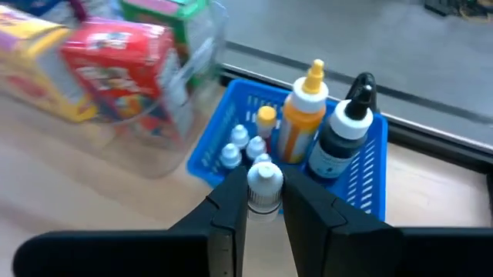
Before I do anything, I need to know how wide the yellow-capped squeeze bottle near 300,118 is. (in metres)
Somewhere near 0.033 m.
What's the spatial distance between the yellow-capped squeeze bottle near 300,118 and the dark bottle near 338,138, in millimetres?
Around 34 mm.
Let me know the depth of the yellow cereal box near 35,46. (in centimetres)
17.8 cm or so.
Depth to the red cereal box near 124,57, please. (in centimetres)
I'd say 17.8 cm.
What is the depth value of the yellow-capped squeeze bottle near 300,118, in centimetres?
Close to 20.4 cm.
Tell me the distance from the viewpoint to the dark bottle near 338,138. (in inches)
Roughly 7.8 in.
